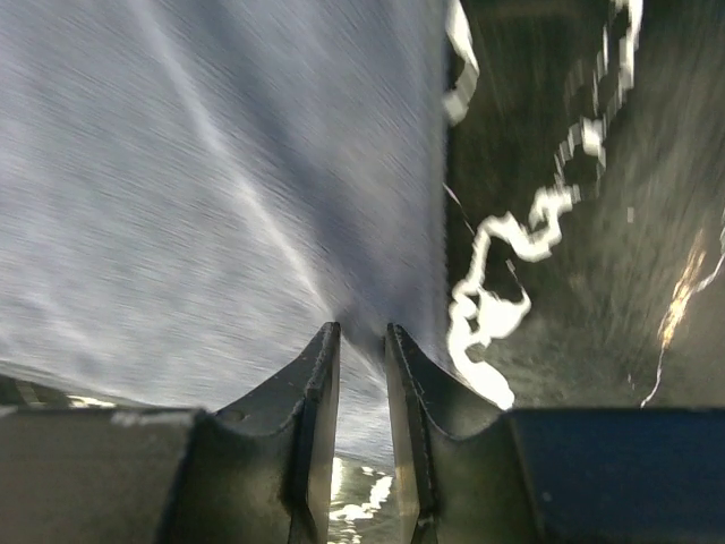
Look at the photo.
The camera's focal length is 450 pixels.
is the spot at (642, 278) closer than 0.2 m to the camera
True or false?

true

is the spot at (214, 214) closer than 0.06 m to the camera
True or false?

false

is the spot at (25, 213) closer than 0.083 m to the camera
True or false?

false

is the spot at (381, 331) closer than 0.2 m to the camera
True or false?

true

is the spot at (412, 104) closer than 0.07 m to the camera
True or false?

false

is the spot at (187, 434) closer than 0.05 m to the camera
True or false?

true

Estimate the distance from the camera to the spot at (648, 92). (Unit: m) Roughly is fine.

0.11

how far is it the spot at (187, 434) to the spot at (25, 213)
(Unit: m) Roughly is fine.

0.19

